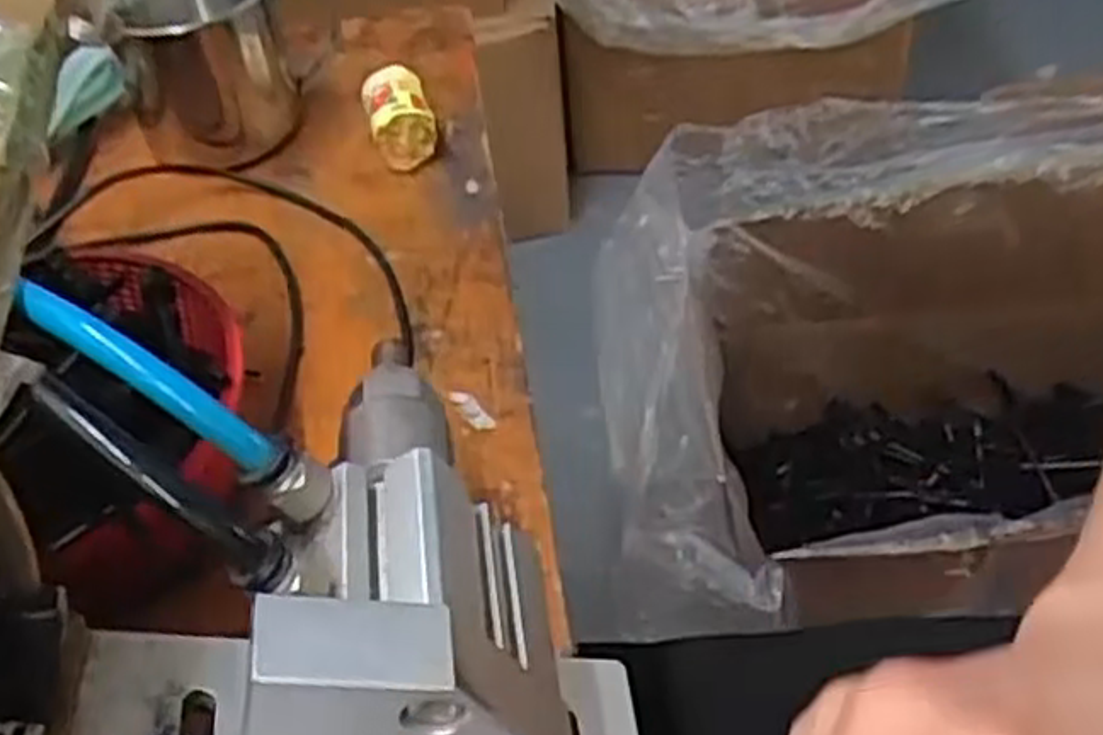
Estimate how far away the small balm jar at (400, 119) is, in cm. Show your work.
Endpoints: (379, 68), (421, 169)
Real size ≈ 4.4 cm
Size in pixels = sqrt((421 - 379)^2 + (169 - 68)^2) = 109 px
Focal length ≈ 1190 px
Distance from the camera = focal length * real size / size in pixels = 1190 * 4.4 / 109 = 48.0 cm
